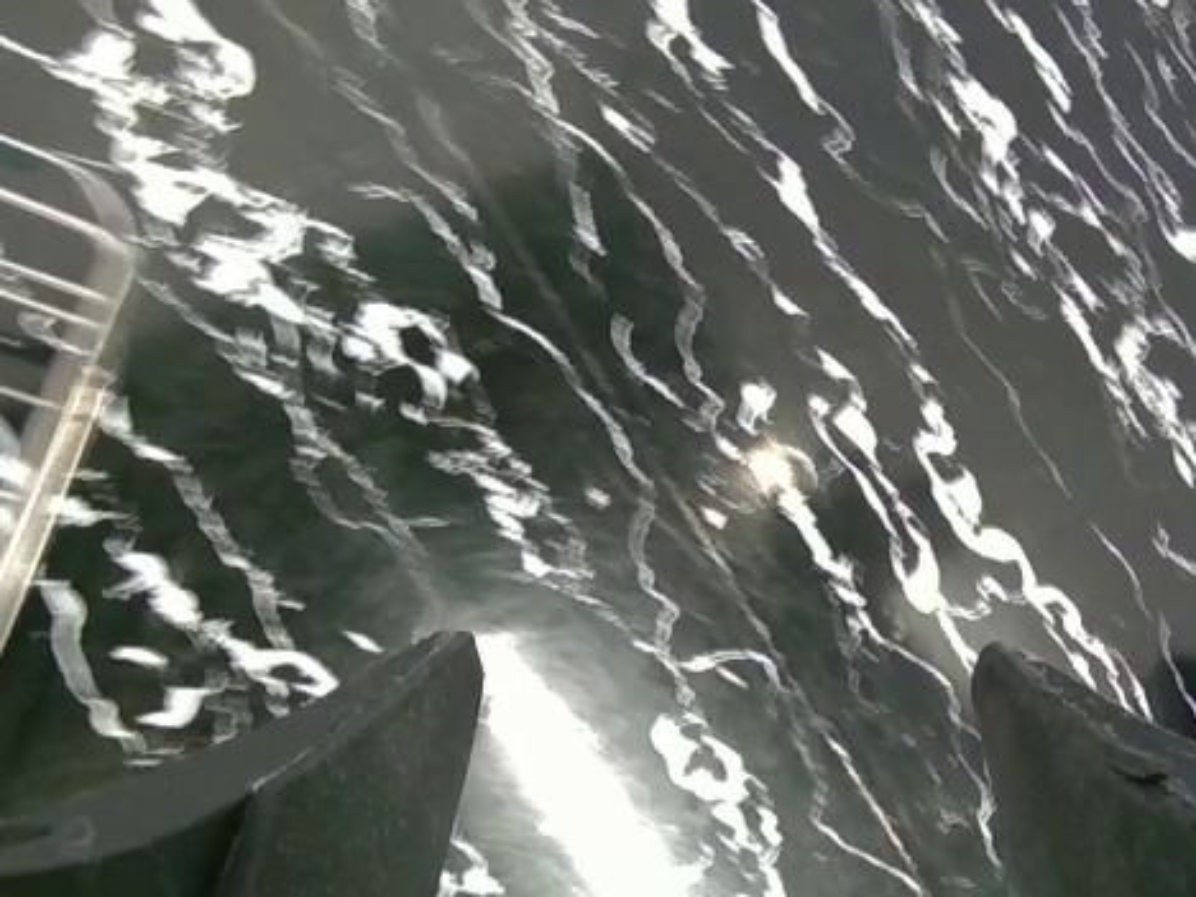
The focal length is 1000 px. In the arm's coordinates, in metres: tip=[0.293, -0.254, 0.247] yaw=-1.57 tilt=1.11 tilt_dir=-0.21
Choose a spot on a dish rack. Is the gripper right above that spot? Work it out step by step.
Dish rack: pixel (24, 233)
Spot straight below the gripper: (482, 706)
Error right in the image ~ -0.161 m
Error up in the image ~ 0.152 m
Image right, in the arm's axes = (cos(yaw), sin(yaw)) = (cos(-1.57), sin(-1.57)) = (0.001, -1.000)
Image up, in the arm's axes = (-sin(yaw), cos(yaw)) = (1.000, 0.001)
Move = error right * image right + error up * image up = -0.161 * (0.001, -1.000) + 0.152 * (1.000, 0.001) = (0.152, 0.161) m
Target = tip + move = (0.293, -0.254) + (0.152, 0.161) = (0.445, -0.093) m
Length of the move = sqrt(0.152**2 + 0.161**2) = 0.221 m
Lined up (within 0.02 m)? 0.221 >= 0.02, so no
